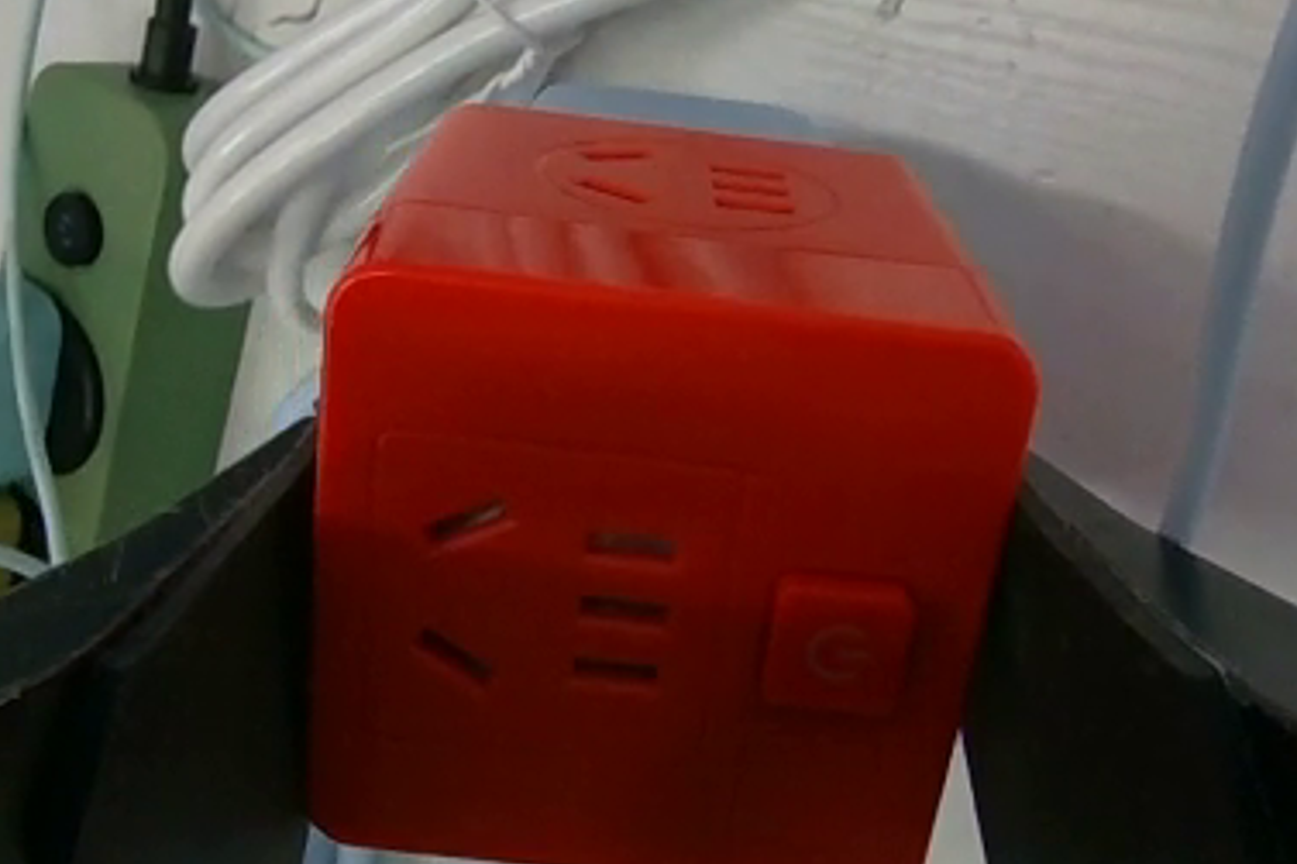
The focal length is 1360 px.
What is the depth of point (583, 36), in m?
0.220
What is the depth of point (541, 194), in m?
0.128
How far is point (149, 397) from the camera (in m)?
0.274
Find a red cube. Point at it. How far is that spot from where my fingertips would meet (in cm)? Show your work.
Where the fingertips would meet: pixel (644, 450), depth: about 14.9 cm
Red cube: pixel (679, 401), depth: about 10.8 cm
Ahead = object depth - fingertip depth = 10.8 - 14.9 = -4.1 cm
Right of the fingertips: about 0.3 cm
Down from the fingertips: about -0.9 cm
Distance = sqrt(ahead^2 + right^2 + down^2) = sqrt((-4.1)^2 + 0.3^2 + (-0.9)^2) = 4.2 cm
